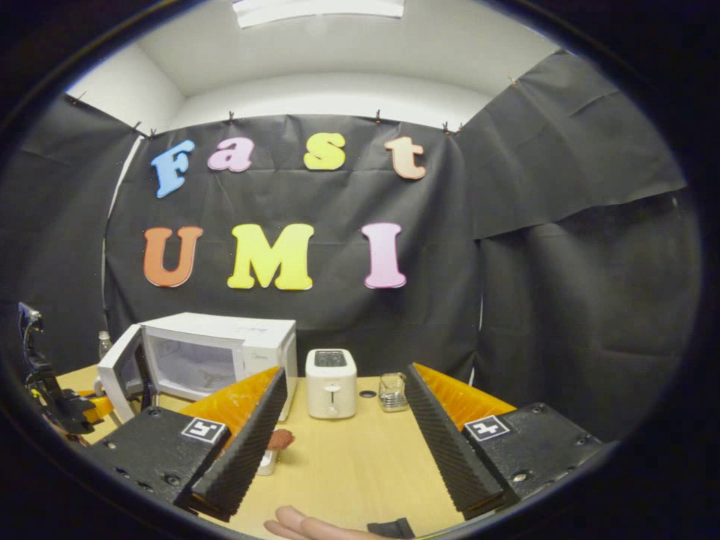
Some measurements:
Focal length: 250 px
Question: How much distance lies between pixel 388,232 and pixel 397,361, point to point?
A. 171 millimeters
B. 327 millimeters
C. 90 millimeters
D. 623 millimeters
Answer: D

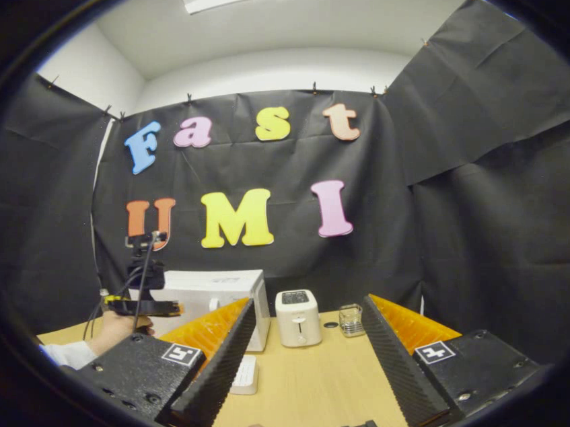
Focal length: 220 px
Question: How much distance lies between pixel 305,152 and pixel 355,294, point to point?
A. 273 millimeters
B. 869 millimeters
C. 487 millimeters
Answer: B

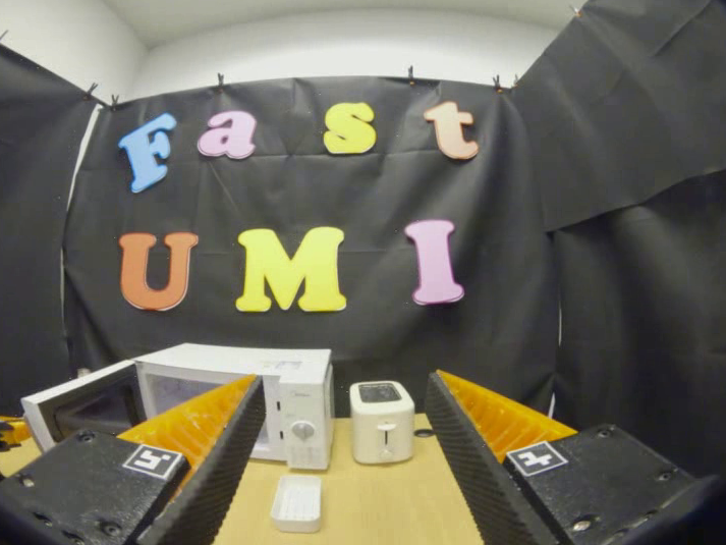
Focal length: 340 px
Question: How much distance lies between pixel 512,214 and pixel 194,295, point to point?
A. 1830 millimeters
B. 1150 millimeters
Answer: B

